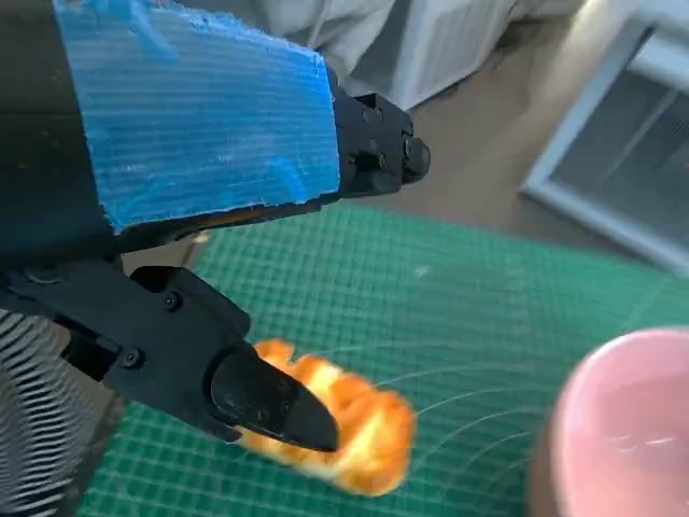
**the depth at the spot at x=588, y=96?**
That's 1226 millimetres.

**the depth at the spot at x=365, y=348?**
That's 302 millimetres.

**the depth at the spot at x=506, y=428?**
That's 280 millimetres.

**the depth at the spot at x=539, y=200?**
That's 1482 millimetres.

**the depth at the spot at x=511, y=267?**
That's 369 millimetres.

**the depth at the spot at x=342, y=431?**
That's 225 millimetres.

